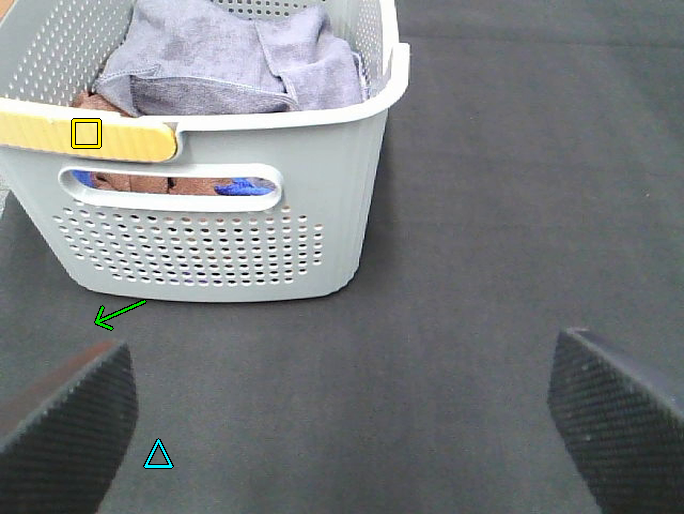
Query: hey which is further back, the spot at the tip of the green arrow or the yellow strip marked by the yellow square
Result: the spot at the tip of the green arrow
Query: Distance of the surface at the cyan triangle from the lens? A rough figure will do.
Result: about 34 cm
